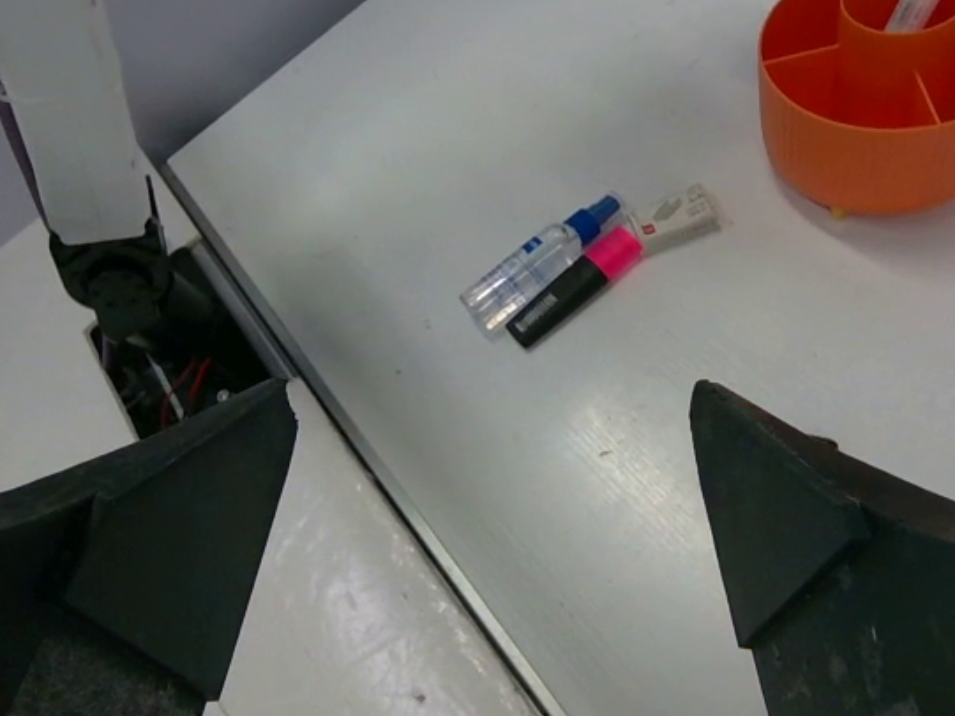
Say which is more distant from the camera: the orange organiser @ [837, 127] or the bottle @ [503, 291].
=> The bottle.
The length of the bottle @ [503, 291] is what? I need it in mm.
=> 129 mm.
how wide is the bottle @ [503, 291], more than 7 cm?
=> No.
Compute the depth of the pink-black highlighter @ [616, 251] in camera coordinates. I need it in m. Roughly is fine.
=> 0.47 m.
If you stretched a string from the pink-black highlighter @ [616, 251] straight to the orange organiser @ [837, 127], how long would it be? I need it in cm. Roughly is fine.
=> 16 cm.
